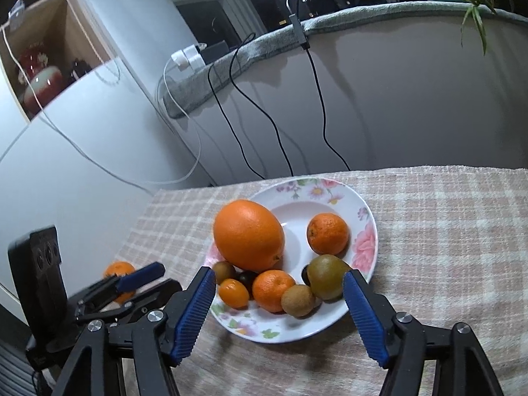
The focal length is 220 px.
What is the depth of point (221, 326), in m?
0.21
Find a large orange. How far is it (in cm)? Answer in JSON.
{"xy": [248, 234], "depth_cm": 19.3}
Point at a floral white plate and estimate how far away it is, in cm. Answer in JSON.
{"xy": [295, 202], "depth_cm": 25.3}
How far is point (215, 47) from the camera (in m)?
0.39
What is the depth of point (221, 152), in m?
0.59
